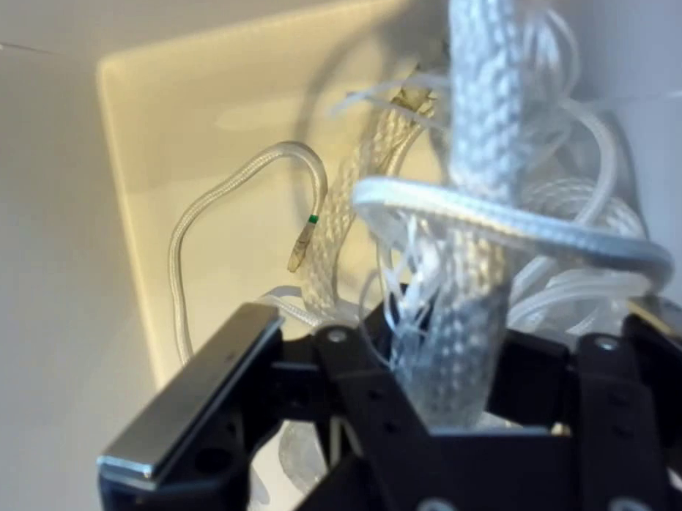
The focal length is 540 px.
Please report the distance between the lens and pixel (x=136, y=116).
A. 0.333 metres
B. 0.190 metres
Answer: A
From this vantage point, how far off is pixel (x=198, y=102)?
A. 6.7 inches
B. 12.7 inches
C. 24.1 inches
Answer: B
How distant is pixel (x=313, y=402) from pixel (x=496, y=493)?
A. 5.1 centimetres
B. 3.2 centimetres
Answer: A
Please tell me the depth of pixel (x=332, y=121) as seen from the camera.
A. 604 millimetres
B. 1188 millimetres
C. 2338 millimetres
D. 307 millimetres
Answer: D
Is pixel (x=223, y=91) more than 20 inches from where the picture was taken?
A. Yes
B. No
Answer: B
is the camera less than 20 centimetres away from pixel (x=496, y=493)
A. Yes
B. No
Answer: A
